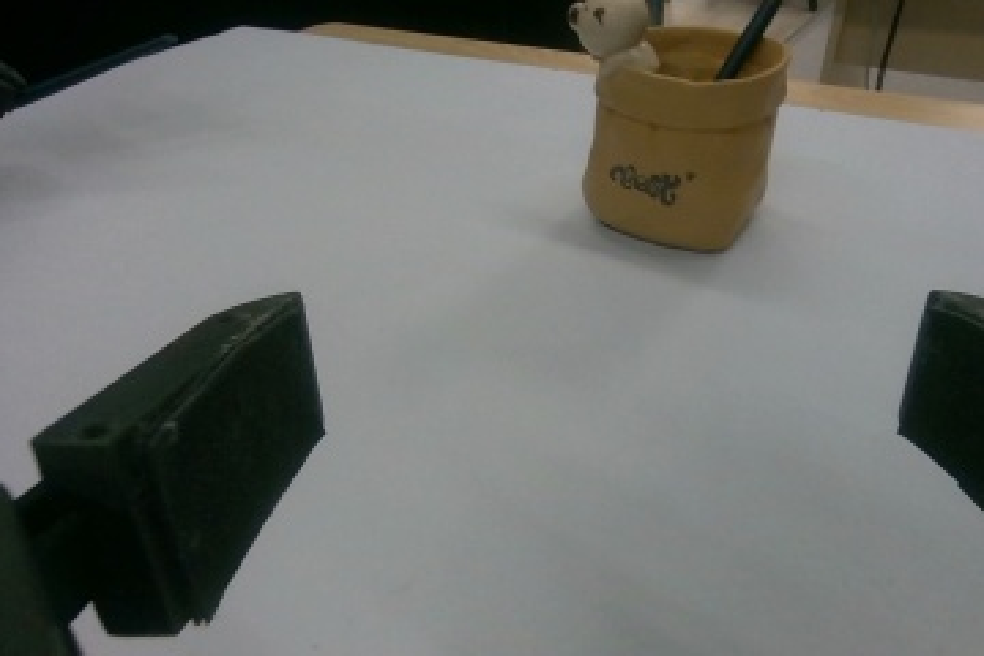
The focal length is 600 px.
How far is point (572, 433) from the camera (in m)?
0.195
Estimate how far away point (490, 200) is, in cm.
31.4
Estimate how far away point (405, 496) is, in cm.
18.1
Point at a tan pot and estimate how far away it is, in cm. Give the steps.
Pixel: (681, 129)
Edge pixels: (598, 118), (767, 152)
Size in pixels = √((767 − 598)² + (152 − 118)²) = 172 px
Actual size ≈ 7.2 cm
Depth = focal length × actual size / size in pixels = 600 × 7.2 / 172 = 25.1 cm
